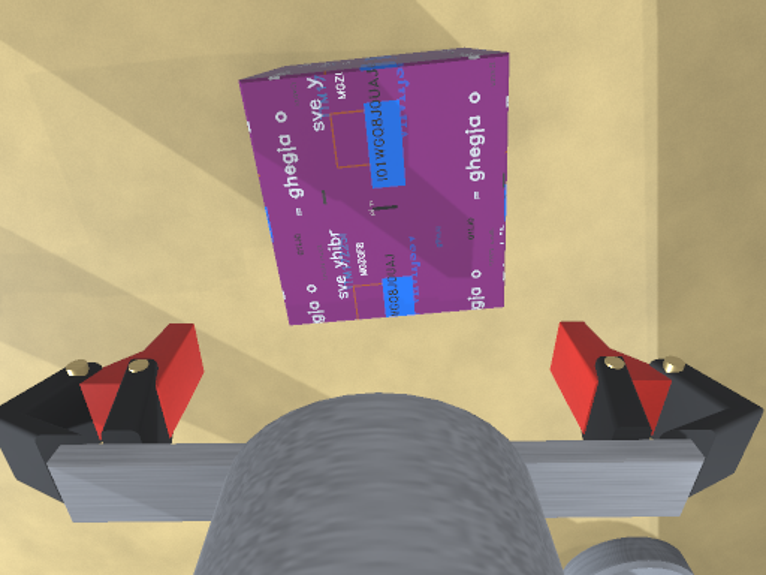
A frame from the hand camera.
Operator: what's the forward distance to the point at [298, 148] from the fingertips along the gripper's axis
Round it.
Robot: 2 cm
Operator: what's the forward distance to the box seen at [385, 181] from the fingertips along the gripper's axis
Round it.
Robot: 2 cm
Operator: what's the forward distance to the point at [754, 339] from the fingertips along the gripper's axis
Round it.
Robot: 9 cm
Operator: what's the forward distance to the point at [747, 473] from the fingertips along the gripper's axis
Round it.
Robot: 9 cm
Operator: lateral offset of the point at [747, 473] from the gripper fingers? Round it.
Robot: 23 cm right
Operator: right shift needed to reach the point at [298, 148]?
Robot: no
